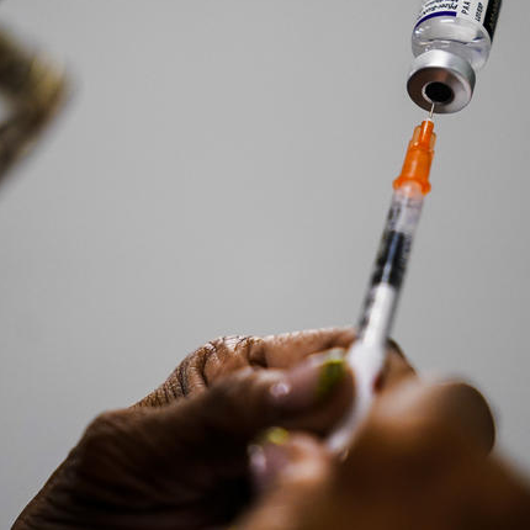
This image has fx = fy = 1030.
Ignore everything else; how wide is the gray vial cap, in m? -> 0.014
What distance separates the gray vial cap from the camera, in m? -> 0.216
